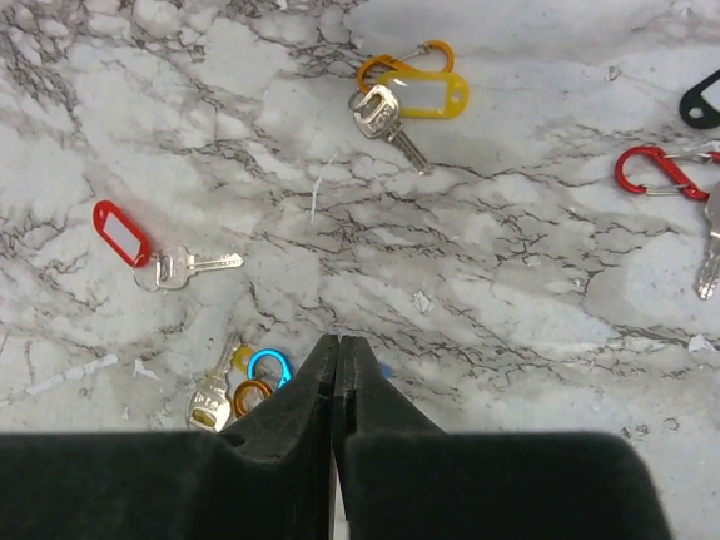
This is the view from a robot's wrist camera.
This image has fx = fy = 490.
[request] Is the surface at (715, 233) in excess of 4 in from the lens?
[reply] yes
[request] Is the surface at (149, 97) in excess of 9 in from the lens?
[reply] yes
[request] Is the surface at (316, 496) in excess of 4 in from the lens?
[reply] no
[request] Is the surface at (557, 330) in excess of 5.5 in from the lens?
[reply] yes
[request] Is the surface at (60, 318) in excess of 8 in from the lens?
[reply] yes
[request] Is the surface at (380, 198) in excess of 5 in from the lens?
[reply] yes
